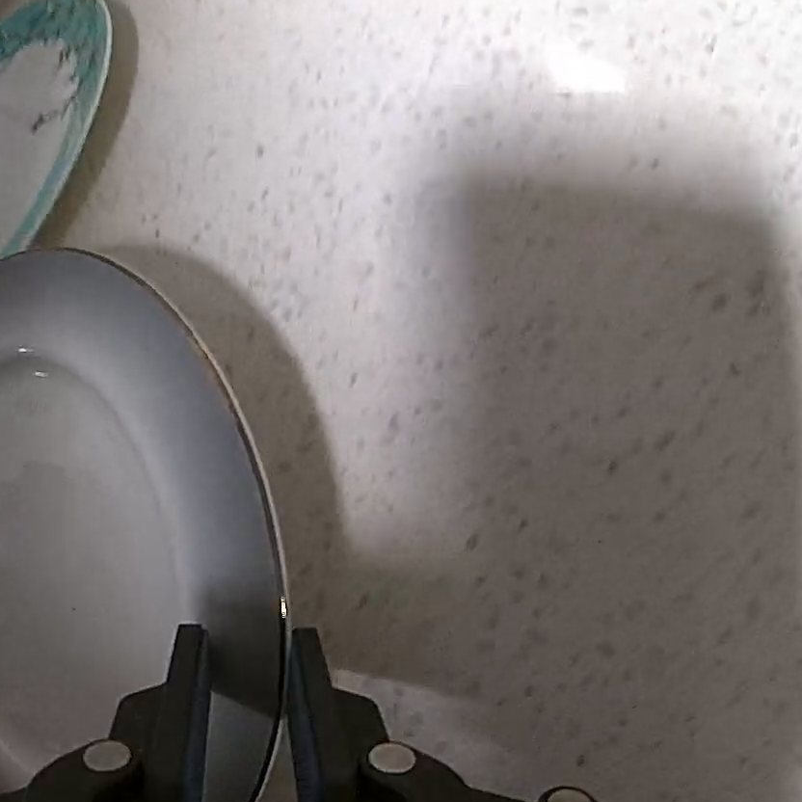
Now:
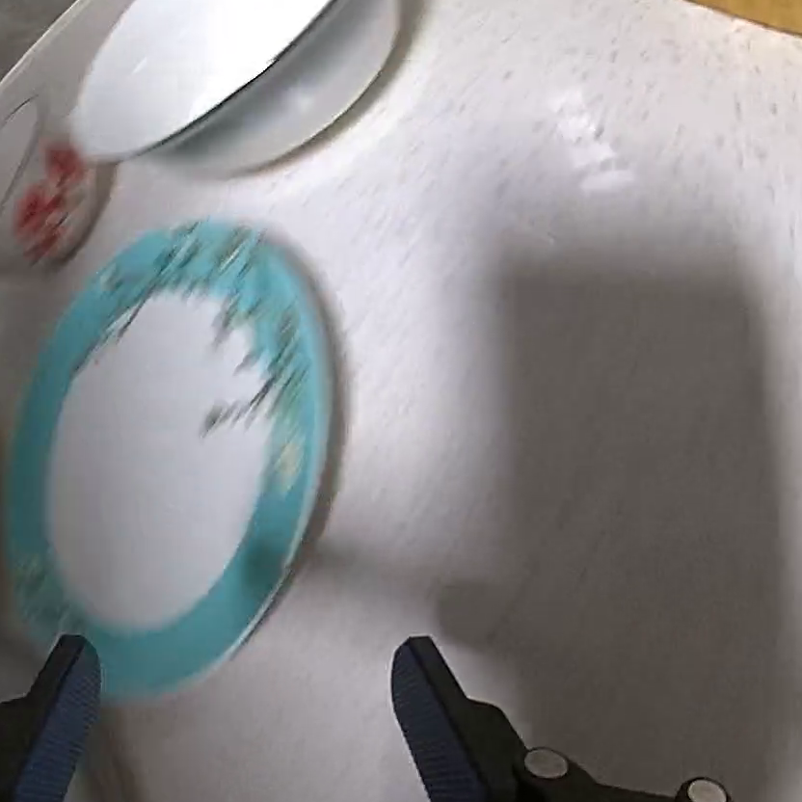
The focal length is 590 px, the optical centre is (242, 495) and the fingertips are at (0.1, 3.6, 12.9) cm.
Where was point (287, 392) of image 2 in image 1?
[83, 95]
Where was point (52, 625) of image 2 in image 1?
out of view
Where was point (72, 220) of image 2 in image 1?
out of view
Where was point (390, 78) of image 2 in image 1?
out of view
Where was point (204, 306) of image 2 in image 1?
[56, 46]
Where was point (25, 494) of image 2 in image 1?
out of view
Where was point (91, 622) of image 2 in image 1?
out of view
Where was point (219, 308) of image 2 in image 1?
[64, 45]
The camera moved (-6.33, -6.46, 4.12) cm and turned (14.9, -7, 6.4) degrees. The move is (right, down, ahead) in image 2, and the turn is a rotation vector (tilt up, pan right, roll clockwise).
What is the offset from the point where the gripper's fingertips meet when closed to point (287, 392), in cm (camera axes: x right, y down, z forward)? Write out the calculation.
Match in image 1: (83, 95)
Lens distortion: too large to triangulate
Estimated depth ≈ 18.1 cm
Right of the camera = (x - centre x) · depth / focal length = (287 - 242) · 18.1 / 590 = 1.4 cm
Down from the camera = (y - centre y) · depth / focal length = (392 - 495) · 18.1 / 590 = -3.2 cm
Offset = (right, down, depth) - fingertips = (1.4, -3.2, 18.1) - (0.1, 3.6, 12.9) = (1.3, -6.8, 5.2) cm
Between the fingers? no
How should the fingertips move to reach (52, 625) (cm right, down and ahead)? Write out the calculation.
Match in image 1: out of view, so can't triangulate
Estimated depth ≈ 24.3 cm
Right of the camera ≈ -8.3 cm
Down from the camera ≈ 5.7 cm
Offset = (right, down, depth) - fingertips = (-8.3, 5.7, 24.3) - (0.1, 3.6, 12.9) = (-8.4, 2.1, 11.4) cm
Between the fingers? no
